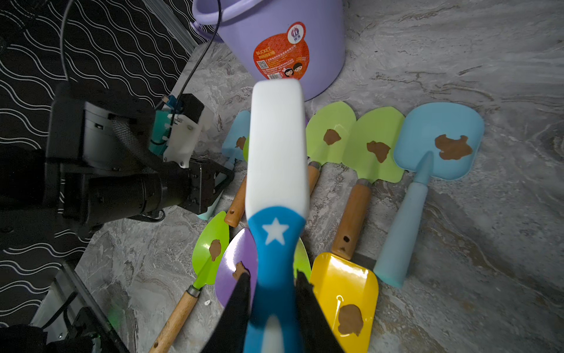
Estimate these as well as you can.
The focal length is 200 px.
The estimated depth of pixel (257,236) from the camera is 3.2 in.
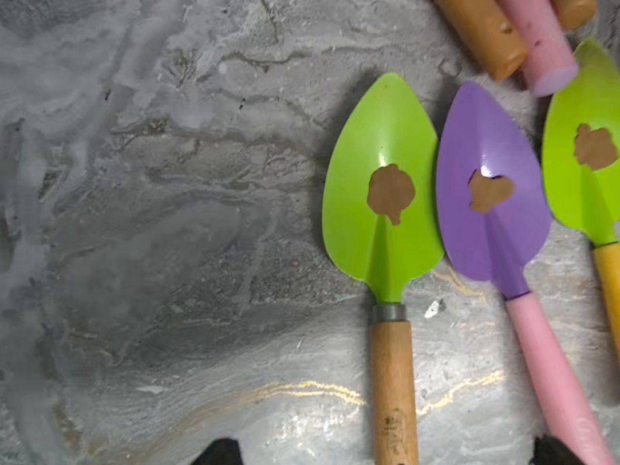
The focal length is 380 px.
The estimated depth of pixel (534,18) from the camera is 7.3 in.
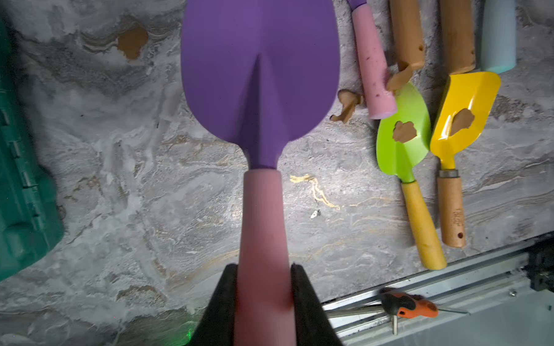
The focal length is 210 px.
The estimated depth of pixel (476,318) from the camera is 13.6 in.
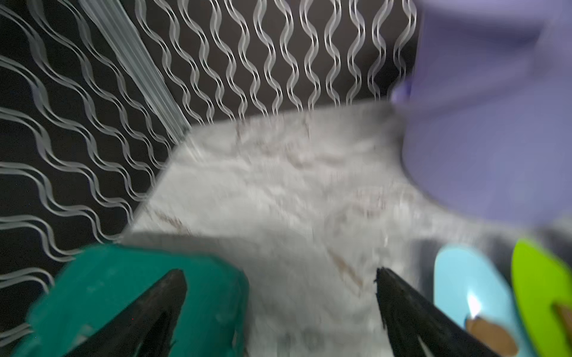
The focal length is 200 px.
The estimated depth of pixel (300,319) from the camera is 7.0 in.
